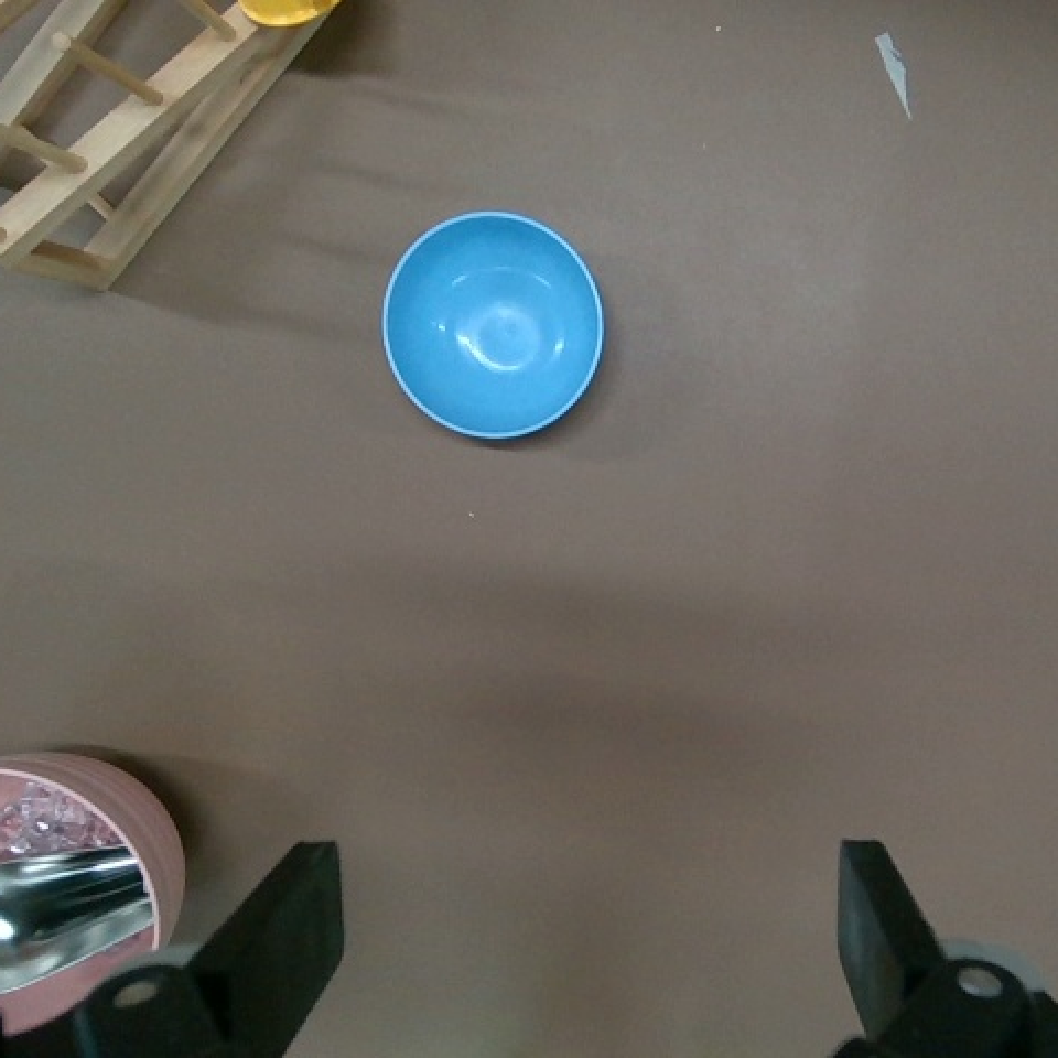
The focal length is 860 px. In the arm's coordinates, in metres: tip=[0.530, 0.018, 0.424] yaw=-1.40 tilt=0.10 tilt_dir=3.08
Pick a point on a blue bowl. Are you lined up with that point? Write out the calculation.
Blue bowl: at (494, 320)
Going straight down, the gripper lands at: (645, 514)
Gap right in the image ≈ -0.094 m
Gap up in the image ≈ 0.130 m
Image right, in the arm's axes = (cos(yaw), sin(yaw)) = (cos(-1.40), sin(-1.40)) = (0.170, -0.985)
Image up, in the arm's axes = (-sin(yaw), cos(yaw)) = (0.985, 0.170)
Move = gap right × image right + gap up × image up = -0.094 × (0.170, -0.985) + 0.130 × (0.985, 0.170) = (0.112, 0.115) m
Goal = tip + move = (0.530, 0.018) + (0.112, 0.115) = (0.642, 0.133) m
Length of the move = √(0.112² + 0.115²) = 0.161 m
Lined up (within 0.02 m)? 0.161 ≥ 0.02, so no
